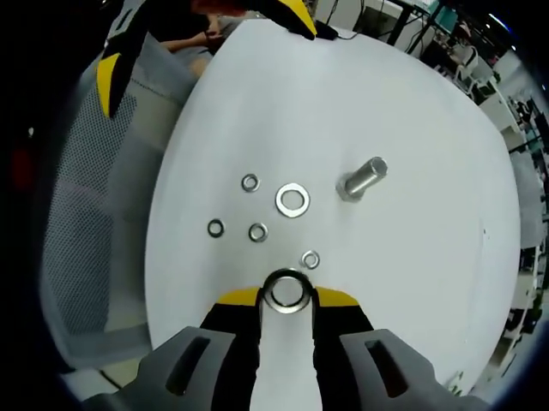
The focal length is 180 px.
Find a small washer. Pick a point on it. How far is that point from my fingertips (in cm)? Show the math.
Where the fingertips would meet: at (286, 292), depth ≈ 12.5 cm
Small washer: at (292, 186), depth ≈ 19.0 cm
Ahead = object depth - fingertip depth = 19.0 - 12.5 = 6.5 cm
Right of the fingertips ≈ 0.8 cm
Down from the fingertips ≈ -8.6 cm
Straight-line distance = √(ahead² + right² + down²) = √(6.5² + 0.8² + (-8.6)²) = 10.8 cm
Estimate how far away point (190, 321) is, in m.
0.161
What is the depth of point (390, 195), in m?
0.193
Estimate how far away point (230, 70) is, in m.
0.221
